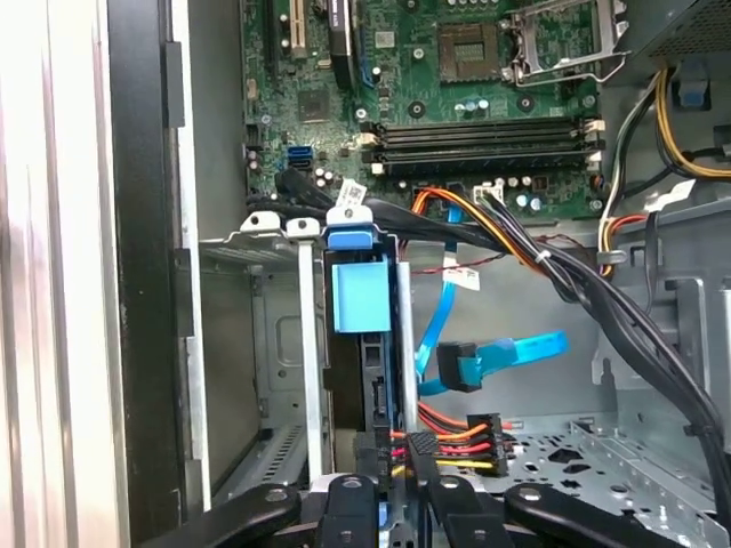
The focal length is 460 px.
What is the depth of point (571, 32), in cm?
30.9
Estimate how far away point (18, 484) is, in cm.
33.7
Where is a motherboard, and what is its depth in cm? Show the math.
Pixel: (394, 96)
Endpoints: (244, 110), (597, 110)
Size in pixels = 597 - 244 = 353 px
Actual size ≈ 24.4 cm
Depth = focal length · actual size / size in pixels = 460 · 24.4 / 353 = 31.8 cm
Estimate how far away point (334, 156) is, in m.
0.31
